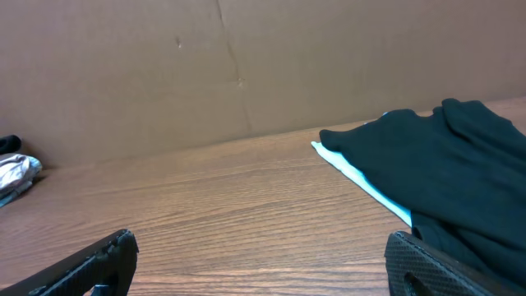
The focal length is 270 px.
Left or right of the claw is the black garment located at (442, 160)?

right

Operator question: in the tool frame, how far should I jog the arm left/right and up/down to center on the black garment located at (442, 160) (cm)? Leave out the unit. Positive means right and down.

(27.3, 11.4)

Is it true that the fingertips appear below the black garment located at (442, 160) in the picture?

yes

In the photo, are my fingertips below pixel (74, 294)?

no

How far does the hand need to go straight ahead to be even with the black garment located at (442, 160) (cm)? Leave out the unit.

28.6

